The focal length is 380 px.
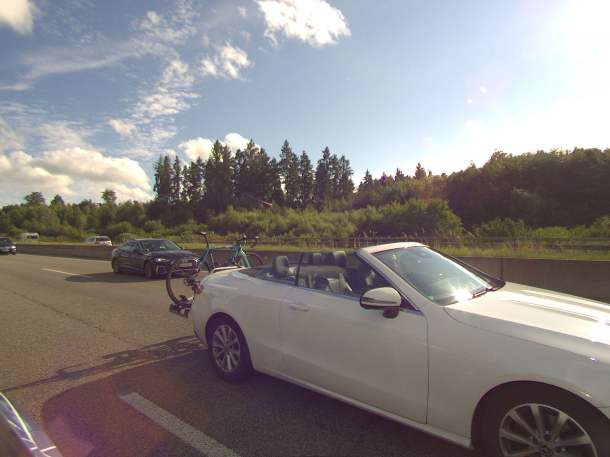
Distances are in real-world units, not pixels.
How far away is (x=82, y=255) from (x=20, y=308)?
76.1 feet

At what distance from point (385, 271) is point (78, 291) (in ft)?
31.9

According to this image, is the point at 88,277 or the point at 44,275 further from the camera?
the point at 44,275

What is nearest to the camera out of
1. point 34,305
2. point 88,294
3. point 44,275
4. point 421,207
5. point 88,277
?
point 34,305

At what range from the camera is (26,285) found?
12.7 metres

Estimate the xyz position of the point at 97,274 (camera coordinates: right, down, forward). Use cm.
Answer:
(-847, 183, 1599)

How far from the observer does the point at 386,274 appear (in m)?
4.38

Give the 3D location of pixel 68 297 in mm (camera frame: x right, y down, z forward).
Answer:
(-5926, 1692, 9838)

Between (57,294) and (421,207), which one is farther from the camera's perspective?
(421,207)

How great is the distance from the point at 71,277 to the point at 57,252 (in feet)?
72.1

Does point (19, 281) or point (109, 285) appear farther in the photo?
point (19, 281)

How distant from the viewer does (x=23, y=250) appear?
41.9 meters

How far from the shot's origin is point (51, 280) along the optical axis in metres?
14.1

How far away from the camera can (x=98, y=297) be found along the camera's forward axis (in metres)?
9.84

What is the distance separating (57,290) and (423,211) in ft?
104

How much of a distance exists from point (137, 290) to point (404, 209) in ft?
101

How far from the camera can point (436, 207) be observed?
3562 cm

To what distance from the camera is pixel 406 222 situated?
1436 inches

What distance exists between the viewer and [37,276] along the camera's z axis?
15.5 meters

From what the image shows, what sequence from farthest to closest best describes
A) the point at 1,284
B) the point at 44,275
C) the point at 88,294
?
the point at 44,275
the point at 1,284
the point at 88,294

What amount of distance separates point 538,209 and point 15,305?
8818cm

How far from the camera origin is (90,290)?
36.3 ft

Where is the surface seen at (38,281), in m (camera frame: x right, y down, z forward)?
(-9.34, 1.82, 13.79)
